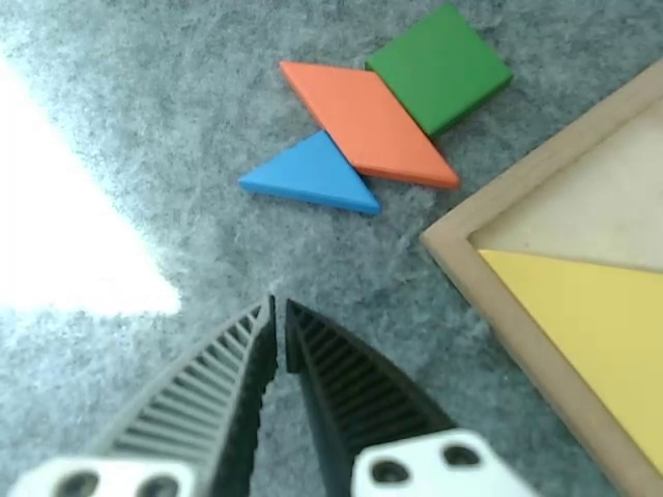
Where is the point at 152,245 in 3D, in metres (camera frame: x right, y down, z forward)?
(-0.051, 0.001, 0.143)

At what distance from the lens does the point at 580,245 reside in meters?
0.137

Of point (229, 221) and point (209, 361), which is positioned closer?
point (209, 361)

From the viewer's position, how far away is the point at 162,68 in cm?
15.8

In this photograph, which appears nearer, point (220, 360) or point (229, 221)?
point (220, 360)

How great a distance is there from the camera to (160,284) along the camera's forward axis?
14.1 centimetres

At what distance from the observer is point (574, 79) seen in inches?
5.96

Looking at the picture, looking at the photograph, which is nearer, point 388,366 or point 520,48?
point 388,366

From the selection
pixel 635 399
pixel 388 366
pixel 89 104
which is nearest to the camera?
pixel 388 366

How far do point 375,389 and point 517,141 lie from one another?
0.318ft

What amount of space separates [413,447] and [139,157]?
0.120 meters

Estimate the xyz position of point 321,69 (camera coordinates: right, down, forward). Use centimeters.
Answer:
(0.0, -5.4, 14.7)

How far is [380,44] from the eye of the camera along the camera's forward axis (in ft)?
0.516

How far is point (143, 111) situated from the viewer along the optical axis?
0.154m

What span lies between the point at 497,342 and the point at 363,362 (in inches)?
2.15

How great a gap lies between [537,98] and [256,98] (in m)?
0.090

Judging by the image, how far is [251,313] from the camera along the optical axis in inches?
4.61

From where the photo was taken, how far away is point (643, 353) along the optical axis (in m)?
0.131

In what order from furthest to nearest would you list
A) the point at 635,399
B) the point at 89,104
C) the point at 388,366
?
the point at 89,104, the point at 635,399, the point at 388,366

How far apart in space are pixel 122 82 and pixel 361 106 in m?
0.080

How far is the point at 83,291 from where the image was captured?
14.1cm

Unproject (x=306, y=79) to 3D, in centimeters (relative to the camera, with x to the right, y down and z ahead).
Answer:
(-0.4, -5.1, 14.7)

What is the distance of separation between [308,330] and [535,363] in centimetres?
6.5
